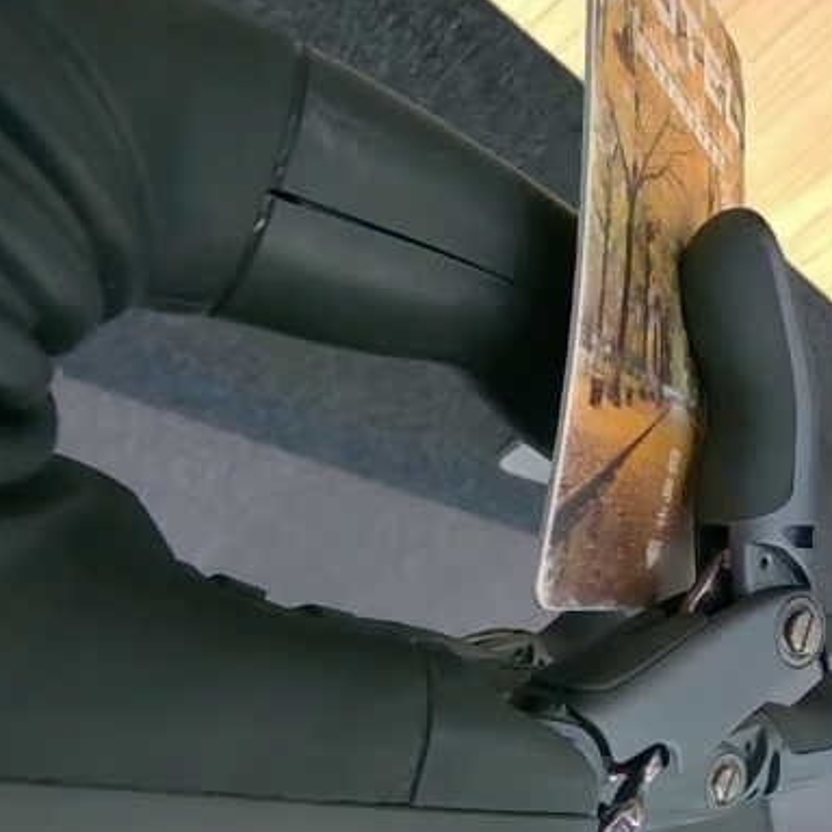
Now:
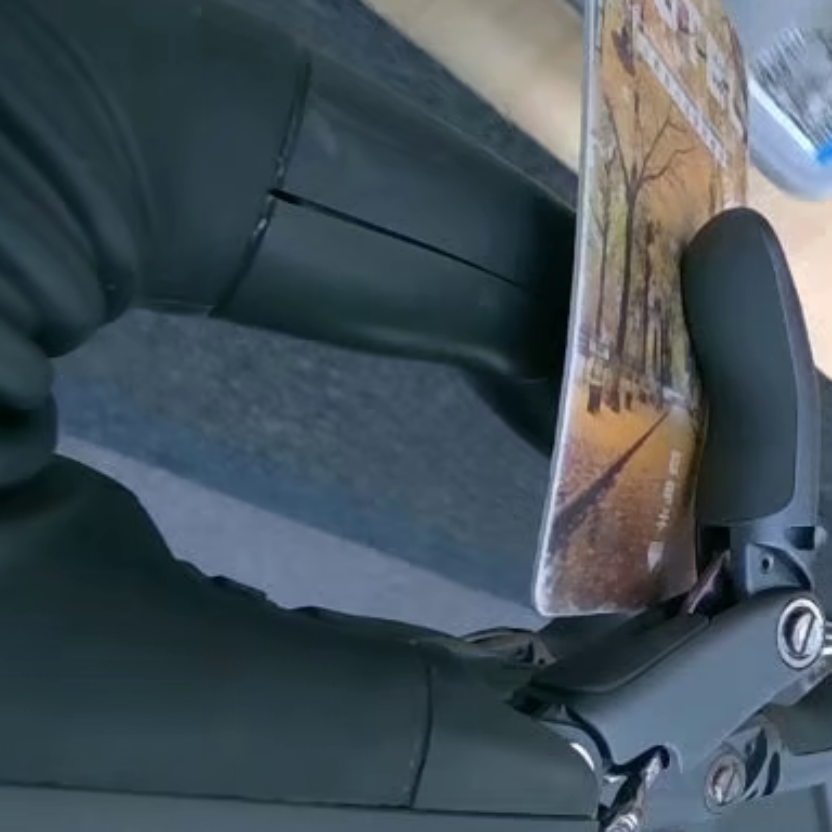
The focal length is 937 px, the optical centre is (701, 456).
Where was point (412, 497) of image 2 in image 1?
[324, 397]
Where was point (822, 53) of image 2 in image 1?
out of view
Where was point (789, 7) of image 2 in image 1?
out of view
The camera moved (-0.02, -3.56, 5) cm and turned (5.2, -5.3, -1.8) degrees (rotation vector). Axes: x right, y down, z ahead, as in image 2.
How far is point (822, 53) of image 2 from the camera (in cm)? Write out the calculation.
Match in image 1: out of view, so can't triangulate
Depth by eye ≈ 14.8 cm
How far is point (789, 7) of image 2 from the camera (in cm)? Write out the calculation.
Match in image 1: out of view, so can't triangulate
Depth by eye ≈ 14.3 cm
